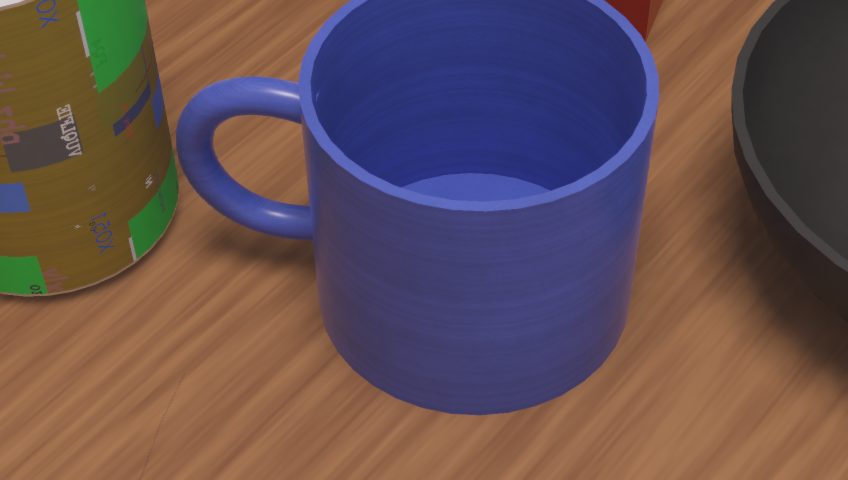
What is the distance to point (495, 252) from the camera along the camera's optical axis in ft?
1.171

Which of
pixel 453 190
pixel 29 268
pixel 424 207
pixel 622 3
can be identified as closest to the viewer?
pixel 424 207

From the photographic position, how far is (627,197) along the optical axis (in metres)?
0.369

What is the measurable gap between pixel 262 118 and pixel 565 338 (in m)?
0.140

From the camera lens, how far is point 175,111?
483mm

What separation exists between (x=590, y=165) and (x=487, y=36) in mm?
47

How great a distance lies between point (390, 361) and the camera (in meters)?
0.398

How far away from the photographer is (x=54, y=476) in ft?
1.294

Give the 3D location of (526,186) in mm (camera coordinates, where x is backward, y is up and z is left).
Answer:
(-455, 16, -30)

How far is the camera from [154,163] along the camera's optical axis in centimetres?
42.5

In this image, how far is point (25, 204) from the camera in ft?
1.316

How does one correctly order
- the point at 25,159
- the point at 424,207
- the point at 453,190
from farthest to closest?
the point at 453,190, the point at 25,159, the point at 424,207

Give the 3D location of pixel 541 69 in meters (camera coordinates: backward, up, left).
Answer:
(-0.421, 0.047, -0.032)

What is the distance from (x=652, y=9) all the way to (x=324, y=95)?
0.146 m

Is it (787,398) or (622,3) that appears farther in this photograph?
(622,3)

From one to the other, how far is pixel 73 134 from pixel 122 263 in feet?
0.177

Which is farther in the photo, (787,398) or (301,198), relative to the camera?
(301,198)

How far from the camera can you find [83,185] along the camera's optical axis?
0.404m

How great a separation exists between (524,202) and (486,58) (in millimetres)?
87

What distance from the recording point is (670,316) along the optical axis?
0.427 m

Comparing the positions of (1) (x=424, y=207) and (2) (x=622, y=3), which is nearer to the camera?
(1) (x=424, y=207)

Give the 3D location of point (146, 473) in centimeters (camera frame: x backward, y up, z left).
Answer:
(-39.5, -6.0, 7.1)

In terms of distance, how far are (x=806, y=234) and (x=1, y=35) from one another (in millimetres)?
199
